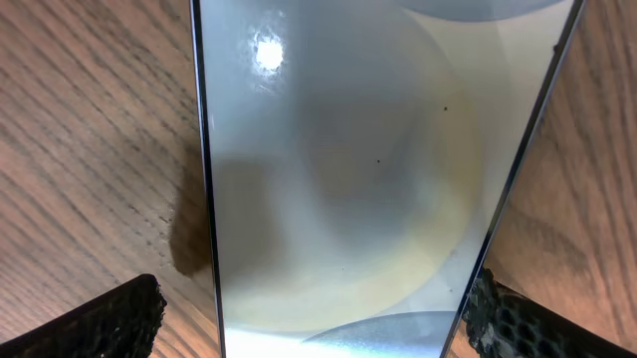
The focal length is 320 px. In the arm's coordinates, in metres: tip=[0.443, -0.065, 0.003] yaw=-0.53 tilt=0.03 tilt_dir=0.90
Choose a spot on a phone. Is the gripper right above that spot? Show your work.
Phone: at (318, 323)
Spot straight below the gripper: (316, 274)
Error right in the picture: about 0.001 m
Error up in the picture: about -0.020 m
Picture right, in the arm's axes = (cos(yaw), sin(yaw)) = (cos(-0.53), sin(-0.53)) = (0.863, -0.506)
Picture up, in the arm's axes = (-sin(yaw), cos(yaw)) = (0.506, 0.863)
Move = error right * picture right + error up * picture up = 0.001 * (0.863, -0.506) + (-0.020) * (0.506, 0.863) = (-0.009, -0.018) m
New position = tip + move = (0.443, -0.065) + (-0.009, -0.018) = (0.434, -0.083) m
Distance to move = sqrt((-0.009)^2 + (-0.018)^2) = 0.02012 m
Lined up (within 0.02 m)? 0.02012 >= 0.02, so no
